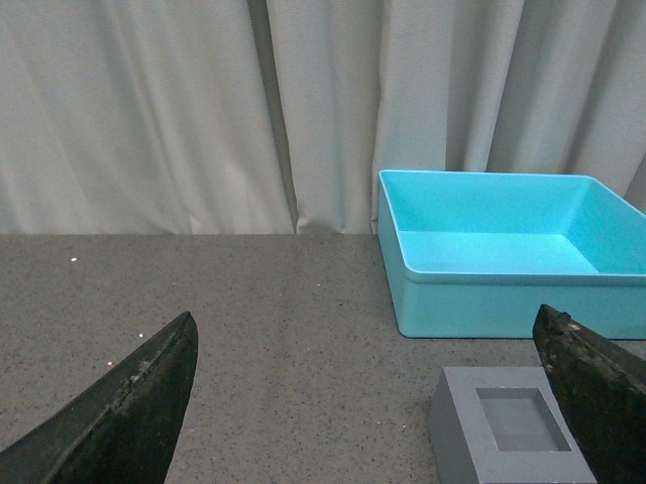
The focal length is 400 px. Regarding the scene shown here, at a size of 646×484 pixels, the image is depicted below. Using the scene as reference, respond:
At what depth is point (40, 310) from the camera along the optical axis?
1.564 feet

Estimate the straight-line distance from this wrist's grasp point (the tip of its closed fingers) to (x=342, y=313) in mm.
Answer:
387

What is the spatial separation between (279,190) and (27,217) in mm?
383

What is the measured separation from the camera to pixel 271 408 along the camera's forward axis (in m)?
0.372

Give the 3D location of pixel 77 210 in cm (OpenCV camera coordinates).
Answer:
(-36.9, -5.7, 60.2)

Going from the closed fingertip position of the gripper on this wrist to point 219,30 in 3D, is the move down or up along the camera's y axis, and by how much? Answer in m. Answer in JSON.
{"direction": "up", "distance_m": 0.270}

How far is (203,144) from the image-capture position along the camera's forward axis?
1.830 ft

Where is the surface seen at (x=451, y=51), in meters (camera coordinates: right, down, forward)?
(0.158, -0.239, 0.487)

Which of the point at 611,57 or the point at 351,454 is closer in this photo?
the point at 351,454

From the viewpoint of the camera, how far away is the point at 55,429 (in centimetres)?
6.2

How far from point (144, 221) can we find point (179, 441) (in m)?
0.362

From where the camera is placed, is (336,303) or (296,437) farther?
(336,303)

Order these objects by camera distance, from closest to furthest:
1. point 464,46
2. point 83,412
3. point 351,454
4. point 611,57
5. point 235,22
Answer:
1. point 83,412
2. point 351,454
3. point 235,22
4. point 464,46
5. point 611,57

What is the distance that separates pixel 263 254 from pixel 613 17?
1.807 ft

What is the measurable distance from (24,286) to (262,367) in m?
0.345

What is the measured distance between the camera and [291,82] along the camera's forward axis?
0.476 meters

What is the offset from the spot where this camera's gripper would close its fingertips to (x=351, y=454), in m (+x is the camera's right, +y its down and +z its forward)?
(0.015, 0.156, 0.236)

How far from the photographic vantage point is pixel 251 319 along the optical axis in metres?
0.471

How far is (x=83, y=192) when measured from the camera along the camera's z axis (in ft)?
1.886

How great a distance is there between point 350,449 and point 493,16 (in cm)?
49.4

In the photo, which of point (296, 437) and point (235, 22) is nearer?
point (296, 437)

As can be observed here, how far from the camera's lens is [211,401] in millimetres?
377

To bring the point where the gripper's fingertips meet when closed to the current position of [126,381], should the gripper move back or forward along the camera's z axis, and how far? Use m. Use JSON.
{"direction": "back", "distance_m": 0.030}

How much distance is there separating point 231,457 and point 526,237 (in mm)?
529

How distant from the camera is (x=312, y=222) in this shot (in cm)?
60.6

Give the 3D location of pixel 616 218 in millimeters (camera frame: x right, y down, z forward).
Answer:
(397, -40, 539)

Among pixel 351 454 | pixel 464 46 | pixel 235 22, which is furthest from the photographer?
pixel 464 46
